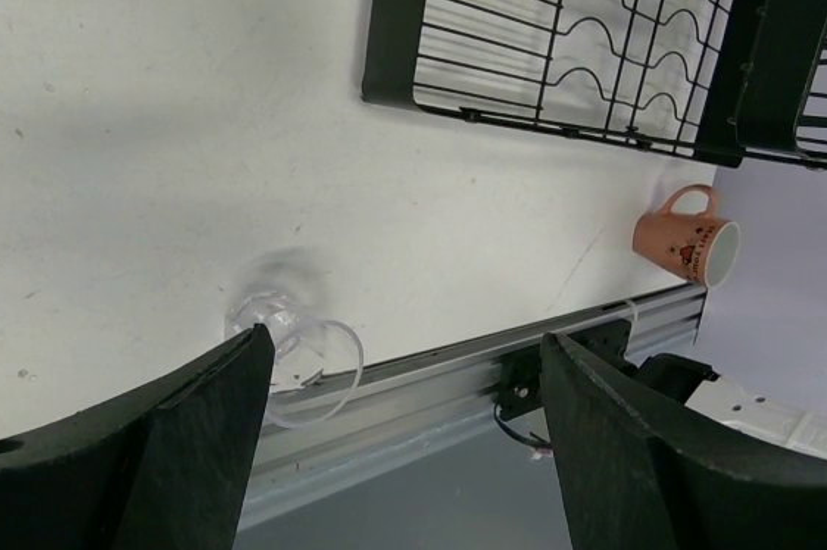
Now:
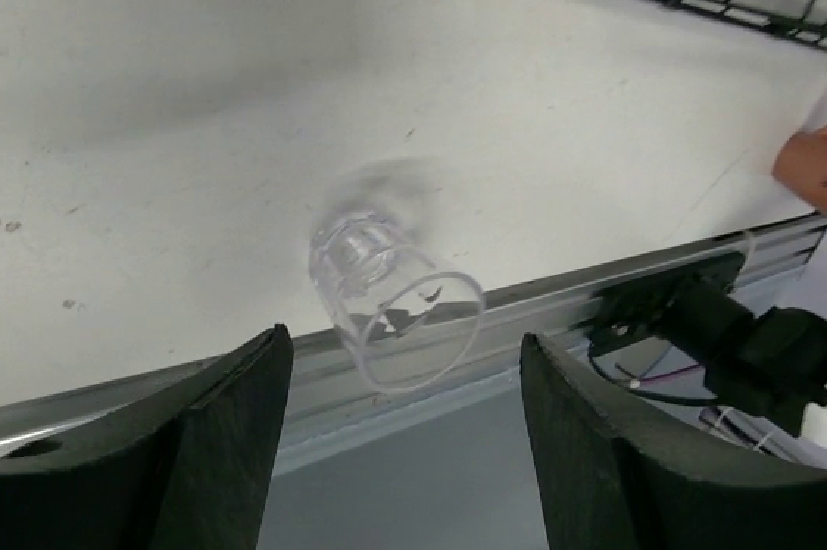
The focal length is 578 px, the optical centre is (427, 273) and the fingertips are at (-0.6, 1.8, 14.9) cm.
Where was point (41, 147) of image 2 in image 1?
[8, 247]
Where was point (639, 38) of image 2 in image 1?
[478, 148]
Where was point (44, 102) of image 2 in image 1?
[12, 214]
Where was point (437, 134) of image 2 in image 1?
[321, 228]
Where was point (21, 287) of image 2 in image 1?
out of view
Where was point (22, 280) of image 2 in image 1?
out of view
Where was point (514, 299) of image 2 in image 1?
[417, 366]
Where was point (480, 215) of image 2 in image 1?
[370, 292]
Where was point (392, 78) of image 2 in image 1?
[278, 187]
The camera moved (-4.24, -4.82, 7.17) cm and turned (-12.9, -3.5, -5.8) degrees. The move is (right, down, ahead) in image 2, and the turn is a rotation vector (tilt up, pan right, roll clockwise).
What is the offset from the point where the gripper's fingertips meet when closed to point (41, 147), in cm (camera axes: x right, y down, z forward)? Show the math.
Match in image 1: (8, 247)
Lens distortion: small
Corrected for the turn = (8, 247) rotated by (12.9, 3.5, 5.8) degrees = (54, 76)
Disparity in y = 76 - 147 = -71 px
Pixels from centre = 76 - 273 = -197 px
Depth = (focal length * move down - pixels from centre * move ahead) / disparity = (578 * (-4.82) - (-197) * 7.17) / (-71) = (-2785.96 - (-1412.49)) / (-71) = -1373.47 / (-71) = 19.3 cm
Right of the camera ≈ -13.0 cm
Down from the camera ≈ -4.3 cm
From the fingertips = (right, down, depth) - fingertips = (-13.0, -4.3, 19.3) - (-0.6, 1.8, 14.9) = (-12.4, -6.1, 4.4) cm
Is that point where the fingertips would close? no
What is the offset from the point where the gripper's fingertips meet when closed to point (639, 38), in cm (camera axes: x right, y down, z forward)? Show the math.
Match in image 1: (478, 148)
Lens distortion: small
Corrected for the turn = (478, 148) rotated by (12.9, 3.5, 5.8) degrees = (540, 9)
Disparity in x = 540 - 639 = -99 px
Pixels from centre = 540 - 427 = 113 px
Depth = (focal length * move right - pixels from centre * move ahead) / disparity = (578 * (-4.24) - 113 * 7.17) / (-99) = (-2450.72 - 810.21) / (-99) = -3260.93 / (-99) = 32.9 cm
Right of the camera ≈ 12.2 cm
Down from the camera ≈ -13.5 cm
From the fingertips = (right, down, depth) - fingertips = (12.2, -13.5, 32.9) - (-0.6, 1.8, 14.9) = (12.8, -15.3, 18.0) cm
Is that point where the fingertips would close? no
